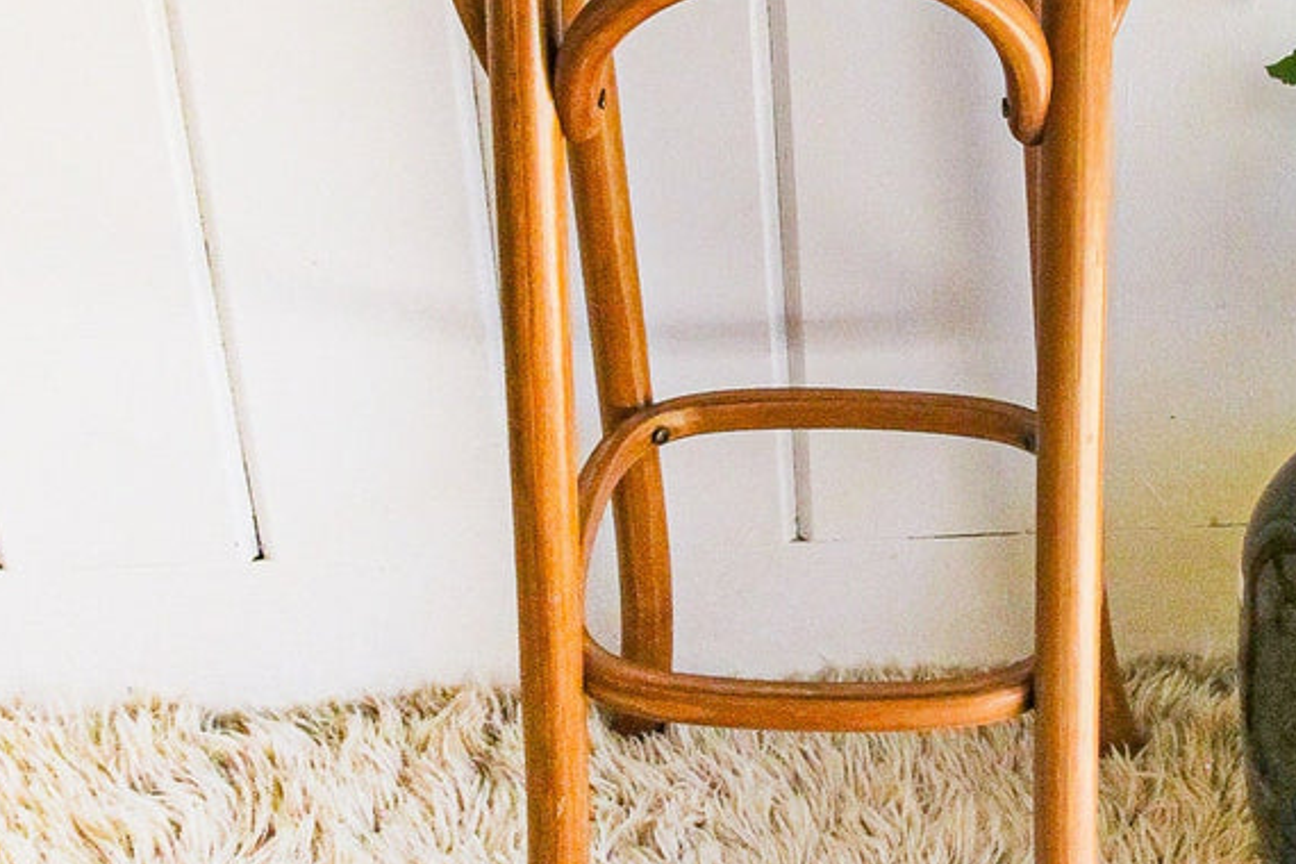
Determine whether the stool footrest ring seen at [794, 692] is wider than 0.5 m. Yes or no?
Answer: No
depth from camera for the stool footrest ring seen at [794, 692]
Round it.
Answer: 1.9 m
